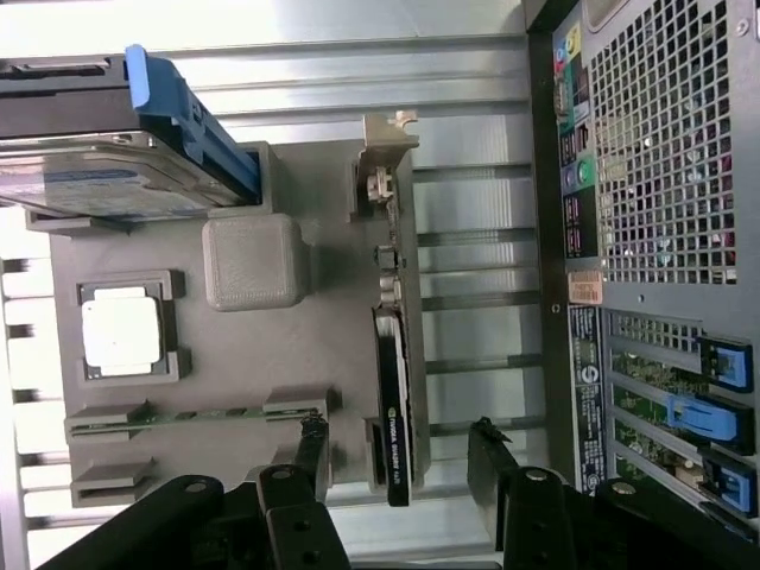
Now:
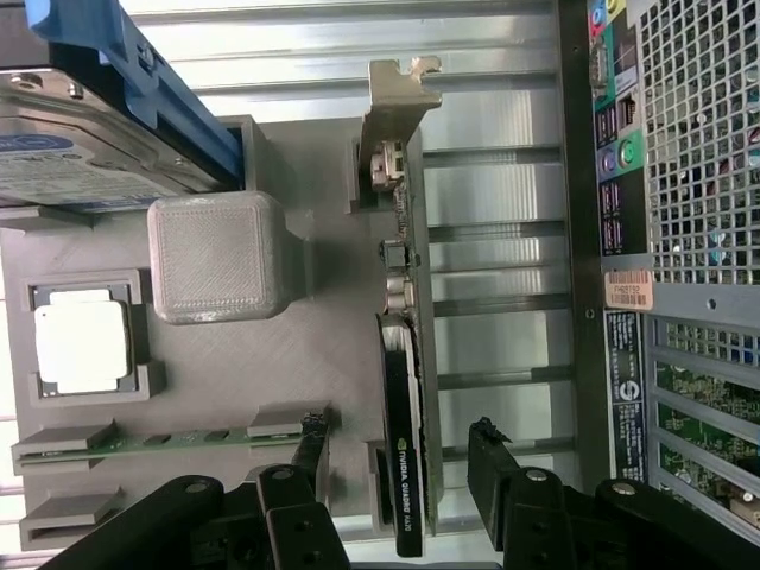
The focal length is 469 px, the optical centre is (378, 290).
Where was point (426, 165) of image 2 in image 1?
[416, 181]
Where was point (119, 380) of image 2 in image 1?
[153, 364]
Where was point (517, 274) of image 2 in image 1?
[494, 274]
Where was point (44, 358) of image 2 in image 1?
[89, 345]
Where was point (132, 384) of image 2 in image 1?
[164, 368]
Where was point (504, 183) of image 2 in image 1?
[483, 195]
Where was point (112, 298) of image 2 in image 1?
[147, 295]
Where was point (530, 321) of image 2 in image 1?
[505, 314]
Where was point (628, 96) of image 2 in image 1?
[583, 125]
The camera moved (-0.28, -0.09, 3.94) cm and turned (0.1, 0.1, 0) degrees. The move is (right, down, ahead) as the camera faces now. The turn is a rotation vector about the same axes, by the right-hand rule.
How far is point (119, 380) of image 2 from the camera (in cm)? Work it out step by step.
In image 1: (153, 364)
Lens distortion: small
Without the rotation = (153, 364) rotated by (-0.1, -0.1, 0) degrees = (152, 365)
Parallax in x = 152 - 119 = 33 px
Pixels from centre = 152 - 378 = -226 px
Depth = (focal length * move right - pixels from centre * move ahead) / parallax = (469 * (-0.28) - (-226) * 3.94) / 33 = (-131.32 - (-890.44)) / 33 = 759.12 / 33 = 23.0 cm
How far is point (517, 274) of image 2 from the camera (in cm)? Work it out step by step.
In image 1: (494, 274)
Lens distortion: small
Without the rotation = (494, 274) rotated by (-0.1, -0.1, 0) degrees = (493, 275)
Parallax in x = 493 - 517 = -24 px
Pixels from centre = 493 - 378 = 115 px
Depth = (focal length * move right - pixels from centre * move ahead) / parallax = (469 * (-0.28) - 115 * 3.94) / (-24) = (-131.32 - 453.1) / (-24) = -584.42 / (-24) = 24.4 cm
